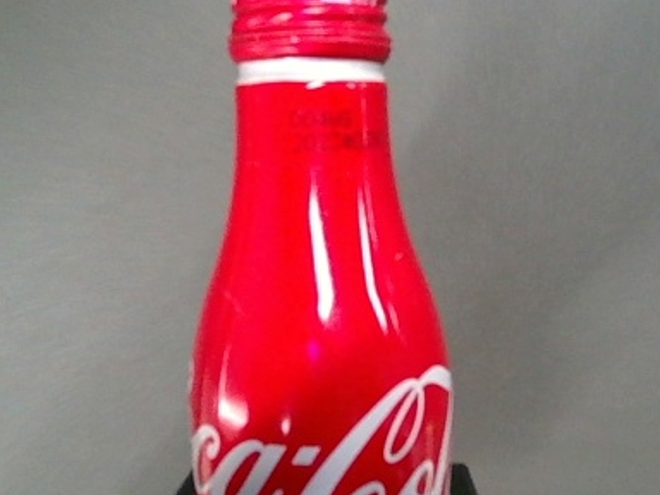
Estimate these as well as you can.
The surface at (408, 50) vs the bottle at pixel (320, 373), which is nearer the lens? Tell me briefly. The bottle at pixel (320, 373), by the look of it.
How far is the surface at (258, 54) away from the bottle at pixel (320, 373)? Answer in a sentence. It comes to 5.2 cm.
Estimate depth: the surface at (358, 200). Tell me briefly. Estimated at 10.8 cm.
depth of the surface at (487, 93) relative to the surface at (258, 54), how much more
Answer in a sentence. That's about 13.9 cm.
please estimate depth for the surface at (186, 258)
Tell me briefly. Somewhere near 25.2 cm.
